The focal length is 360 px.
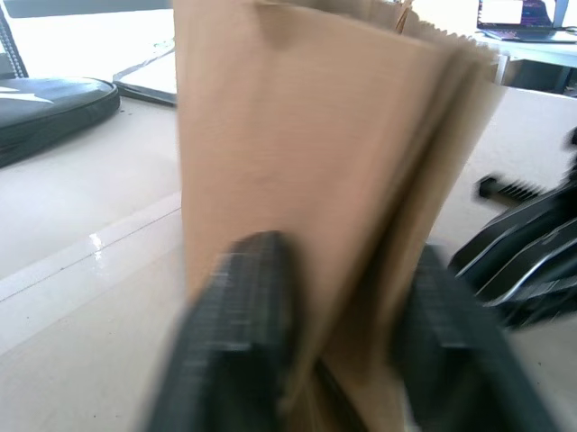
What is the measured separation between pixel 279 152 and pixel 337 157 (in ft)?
0.062

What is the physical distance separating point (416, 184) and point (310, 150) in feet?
0.084

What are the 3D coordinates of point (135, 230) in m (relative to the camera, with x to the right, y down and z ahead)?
(-0.110, 0.012, 0.258)

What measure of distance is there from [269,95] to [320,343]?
60mm

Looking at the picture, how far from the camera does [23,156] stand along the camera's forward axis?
14.37 inches

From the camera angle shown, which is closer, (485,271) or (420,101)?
(420,101)

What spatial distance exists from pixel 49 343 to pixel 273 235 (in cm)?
16.2

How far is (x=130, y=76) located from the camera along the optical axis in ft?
1.731

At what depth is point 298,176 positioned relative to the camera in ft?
0.272

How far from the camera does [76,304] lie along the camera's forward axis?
0.646 feet

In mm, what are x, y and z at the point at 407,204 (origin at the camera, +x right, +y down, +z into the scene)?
(22, -2, 65)

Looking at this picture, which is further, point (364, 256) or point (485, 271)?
point (485, 271)

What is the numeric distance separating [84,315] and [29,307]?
36mm

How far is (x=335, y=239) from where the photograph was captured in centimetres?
7.2

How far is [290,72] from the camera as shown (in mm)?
80

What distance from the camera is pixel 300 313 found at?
76mm

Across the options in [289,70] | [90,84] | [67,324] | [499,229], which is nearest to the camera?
[289,70]

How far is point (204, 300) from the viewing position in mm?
63

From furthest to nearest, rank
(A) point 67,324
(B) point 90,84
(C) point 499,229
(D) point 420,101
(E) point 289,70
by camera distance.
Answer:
(B) point 90,84, (A) point 67,324, (C) point 499,229, (E) point 289,70, (D) point 420,101

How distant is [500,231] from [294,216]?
2.73 inches

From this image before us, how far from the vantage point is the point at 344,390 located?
0.084 m

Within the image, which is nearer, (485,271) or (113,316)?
(485,271)

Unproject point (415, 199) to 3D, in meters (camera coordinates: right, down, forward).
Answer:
(0.023, -0.003, 0.064)
